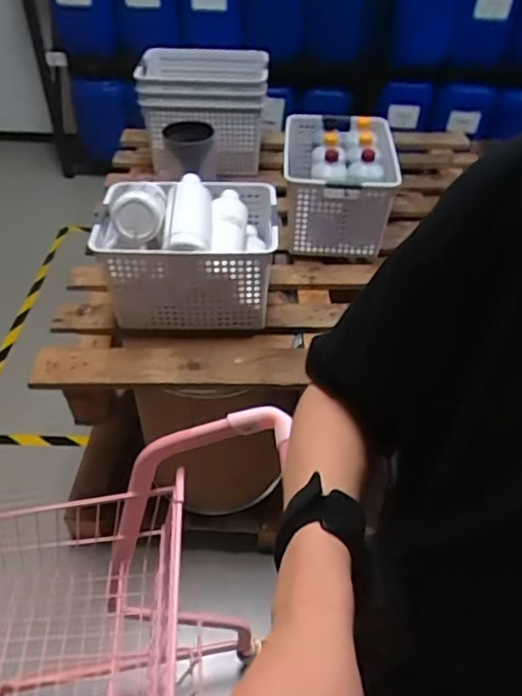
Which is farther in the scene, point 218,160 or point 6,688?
point 218,160

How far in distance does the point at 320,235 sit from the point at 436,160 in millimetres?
731

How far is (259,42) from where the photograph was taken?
254.9 cm

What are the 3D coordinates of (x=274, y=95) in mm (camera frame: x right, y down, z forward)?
(59, -1123, 2487)

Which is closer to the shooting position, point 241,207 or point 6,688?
point 6,688

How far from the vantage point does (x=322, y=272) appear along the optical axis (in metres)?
1.320

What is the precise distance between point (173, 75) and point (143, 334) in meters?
0.793

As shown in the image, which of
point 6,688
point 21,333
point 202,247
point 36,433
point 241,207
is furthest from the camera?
point 21,333

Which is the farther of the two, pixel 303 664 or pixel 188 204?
pixel 188 204

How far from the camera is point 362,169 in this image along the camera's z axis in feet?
4.252

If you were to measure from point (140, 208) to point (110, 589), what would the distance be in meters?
0.638

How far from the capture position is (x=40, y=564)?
0.863 meters

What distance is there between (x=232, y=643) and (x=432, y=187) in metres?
1.333

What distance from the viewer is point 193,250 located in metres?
1.024

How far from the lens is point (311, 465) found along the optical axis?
1.264ft

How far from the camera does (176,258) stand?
1.016 metres

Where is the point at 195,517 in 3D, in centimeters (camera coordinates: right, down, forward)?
(-16.8, 43.7, 143.9)

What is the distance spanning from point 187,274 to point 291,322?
0.903 ft

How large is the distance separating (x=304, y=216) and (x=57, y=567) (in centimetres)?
88.1

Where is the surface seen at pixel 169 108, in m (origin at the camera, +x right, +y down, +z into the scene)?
(-0.249, -0.651, 1.518)

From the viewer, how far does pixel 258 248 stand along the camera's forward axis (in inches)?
48.55

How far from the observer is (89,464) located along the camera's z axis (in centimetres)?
124.0

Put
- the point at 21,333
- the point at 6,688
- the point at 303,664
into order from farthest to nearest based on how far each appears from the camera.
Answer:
the point at 21,333 → the point at 6,688 → the point at 303,664
